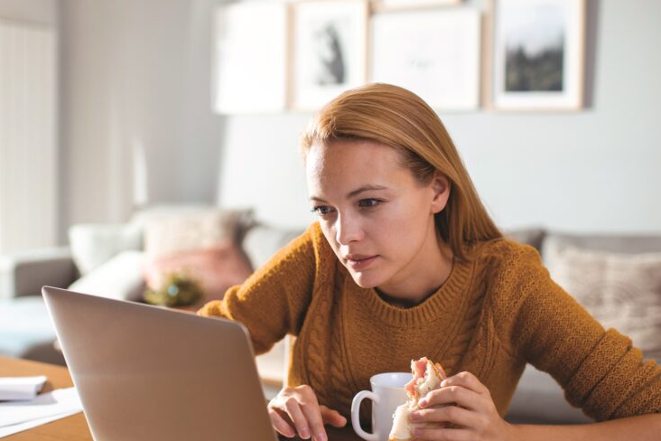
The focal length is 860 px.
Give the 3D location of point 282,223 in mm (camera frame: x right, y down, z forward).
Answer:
(-251, 17, 4474)

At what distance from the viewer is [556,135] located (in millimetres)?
3806

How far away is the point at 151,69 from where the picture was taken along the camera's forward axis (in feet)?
15.8

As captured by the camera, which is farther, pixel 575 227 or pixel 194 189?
pixel 194 189

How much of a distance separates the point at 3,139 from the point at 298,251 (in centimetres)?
345

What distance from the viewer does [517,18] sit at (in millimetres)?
3830

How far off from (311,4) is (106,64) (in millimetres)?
1286

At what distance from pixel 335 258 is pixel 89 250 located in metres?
2.91

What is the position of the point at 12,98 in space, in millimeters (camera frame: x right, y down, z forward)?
(-1675, -643, 4553)

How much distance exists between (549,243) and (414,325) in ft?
7.21

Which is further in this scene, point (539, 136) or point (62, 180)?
point (62, 180)

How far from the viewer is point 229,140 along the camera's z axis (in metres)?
4.67

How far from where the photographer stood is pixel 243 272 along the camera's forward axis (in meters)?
4.05

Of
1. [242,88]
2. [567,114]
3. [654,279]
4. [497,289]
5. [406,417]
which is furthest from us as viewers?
[242,88]

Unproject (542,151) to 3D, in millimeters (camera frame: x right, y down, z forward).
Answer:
(943, -307, 3845)

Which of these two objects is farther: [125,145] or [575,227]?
[125,145]

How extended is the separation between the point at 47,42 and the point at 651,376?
13.9 ft

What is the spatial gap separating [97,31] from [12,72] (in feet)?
1.83

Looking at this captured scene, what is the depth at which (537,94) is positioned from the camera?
3.81 metres

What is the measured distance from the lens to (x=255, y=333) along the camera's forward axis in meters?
1.56

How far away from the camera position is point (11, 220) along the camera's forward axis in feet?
15.1

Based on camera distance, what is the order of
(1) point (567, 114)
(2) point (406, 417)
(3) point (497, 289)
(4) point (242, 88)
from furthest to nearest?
(4) point (242, 88) > (1) point (567, 114) > (3) point (497, 289) > (2) point (406, 417)

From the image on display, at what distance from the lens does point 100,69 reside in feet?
16.0
